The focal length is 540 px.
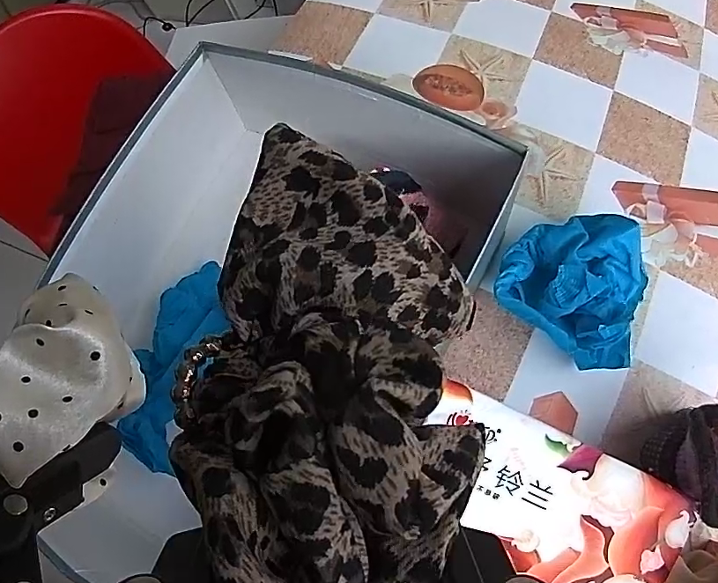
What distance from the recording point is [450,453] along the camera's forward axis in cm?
9.3

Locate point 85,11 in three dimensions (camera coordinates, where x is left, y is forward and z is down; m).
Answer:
(0.339, 0.561, -0.367)

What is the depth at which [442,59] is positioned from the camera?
38.6 centimetres

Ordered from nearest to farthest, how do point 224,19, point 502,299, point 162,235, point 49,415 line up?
point 49,415 → point 502,299 → point 162,235 → point 224,19

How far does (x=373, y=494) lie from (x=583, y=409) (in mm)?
257

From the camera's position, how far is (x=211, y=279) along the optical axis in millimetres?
331

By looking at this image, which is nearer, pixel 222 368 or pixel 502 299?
pixel 222 368

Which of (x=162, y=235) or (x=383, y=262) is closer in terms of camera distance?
(x=383, y=262)

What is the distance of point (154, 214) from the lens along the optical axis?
1.089ft

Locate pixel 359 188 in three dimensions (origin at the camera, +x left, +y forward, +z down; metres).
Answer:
(0.000, 0.112, -0.022)

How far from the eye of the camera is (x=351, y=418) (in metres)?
0.090

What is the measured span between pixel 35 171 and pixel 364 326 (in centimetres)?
71.8

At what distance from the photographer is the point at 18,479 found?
10.8 centimetres

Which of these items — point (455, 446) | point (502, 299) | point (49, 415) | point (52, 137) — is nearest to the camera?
point (455, 446)

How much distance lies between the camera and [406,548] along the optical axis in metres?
0.085

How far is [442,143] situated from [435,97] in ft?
0.367

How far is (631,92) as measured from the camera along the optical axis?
358 mm

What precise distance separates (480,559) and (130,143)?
0.280m

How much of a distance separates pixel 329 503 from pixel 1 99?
71.8cm

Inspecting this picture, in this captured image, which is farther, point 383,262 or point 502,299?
point 502,299

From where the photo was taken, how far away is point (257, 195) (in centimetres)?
11.4

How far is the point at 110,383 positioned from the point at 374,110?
0.215 metres

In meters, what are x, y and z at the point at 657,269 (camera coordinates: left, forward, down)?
(-0.196, 0.319, -0.018)
